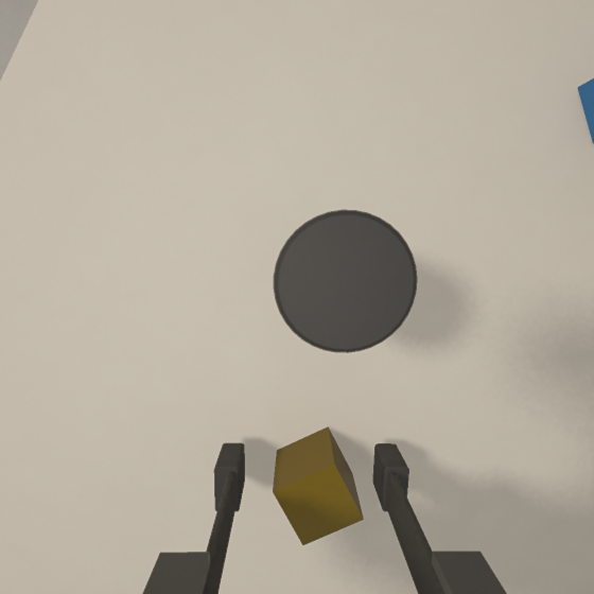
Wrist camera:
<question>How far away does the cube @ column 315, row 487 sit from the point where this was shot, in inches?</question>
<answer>5.1 inches</answer>
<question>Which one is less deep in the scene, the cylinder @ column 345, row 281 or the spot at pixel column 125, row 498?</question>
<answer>The cylinder @ column 345, row 281</answer>
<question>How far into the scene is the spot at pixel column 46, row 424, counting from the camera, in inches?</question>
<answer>6.1 inches</answer>
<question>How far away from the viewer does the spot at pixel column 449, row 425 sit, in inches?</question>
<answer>6.0 inches</answer>
